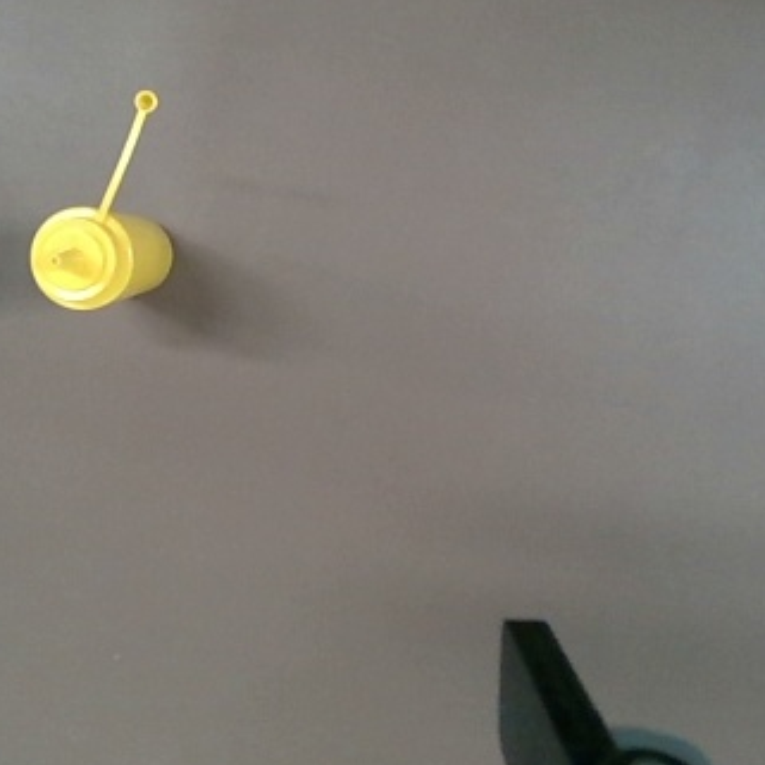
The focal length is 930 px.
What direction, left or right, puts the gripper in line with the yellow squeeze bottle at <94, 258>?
Left.
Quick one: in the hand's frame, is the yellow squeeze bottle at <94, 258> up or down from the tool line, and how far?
Up: 5.0cm.
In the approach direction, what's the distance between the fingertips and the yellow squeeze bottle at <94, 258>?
26.1cm.
